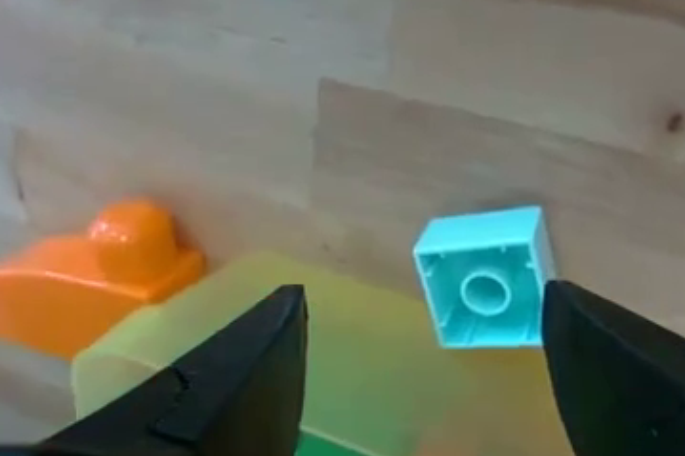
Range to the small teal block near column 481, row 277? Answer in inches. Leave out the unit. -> 6.5
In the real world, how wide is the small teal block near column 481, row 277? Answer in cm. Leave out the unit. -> 3.3
